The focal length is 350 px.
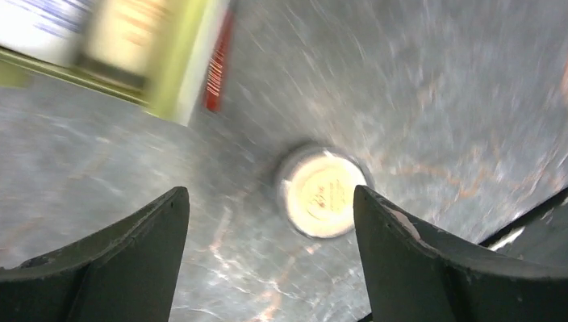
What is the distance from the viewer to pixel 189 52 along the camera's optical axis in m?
0.159

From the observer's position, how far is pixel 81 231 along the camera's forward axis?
0.759ft

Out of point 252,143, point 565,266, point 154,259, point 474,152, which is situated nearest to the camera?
point 154,259

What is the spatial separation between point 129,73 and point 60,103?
0.080m

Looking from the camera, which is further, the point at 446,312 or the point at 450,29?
the point at 450,29

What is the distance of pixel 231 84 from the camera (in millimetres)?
229

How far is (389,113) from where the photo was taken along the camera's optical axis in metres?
0.246

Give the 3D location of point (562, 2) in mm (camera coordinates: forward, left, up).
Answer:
(249, -199, 113)

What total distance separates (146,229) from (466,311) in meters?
0.079

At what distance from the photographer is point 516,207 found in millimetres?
270

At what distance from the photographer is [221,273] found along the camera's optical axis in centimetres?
24.9

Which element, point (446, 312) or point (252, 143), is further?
point (252, 143)

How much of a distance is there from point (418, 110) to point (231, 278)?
0.179 meters

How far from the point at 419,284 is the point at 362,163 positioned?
0.169 m

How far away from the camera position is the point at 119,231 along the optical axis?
94 mm

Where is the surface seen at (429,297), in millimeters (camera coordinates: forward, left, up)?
(79, -32, -30)

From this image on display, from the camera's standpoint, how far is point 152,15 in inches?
6.56

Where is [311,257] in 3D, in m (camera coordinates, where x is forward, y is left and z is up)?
(0.256, -0.020, -0.070)

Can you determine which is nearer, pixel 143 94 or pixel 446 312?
pixel 446 312

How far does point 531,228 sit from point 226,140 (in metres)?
0.242

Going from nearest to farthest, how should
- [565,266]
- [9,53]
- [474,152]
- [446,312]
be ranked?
[446,312], [9,53], [474,152], [565,266]

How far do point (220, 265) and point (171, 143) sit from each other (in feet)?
0.305

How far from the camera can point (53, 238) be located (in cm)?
23.0
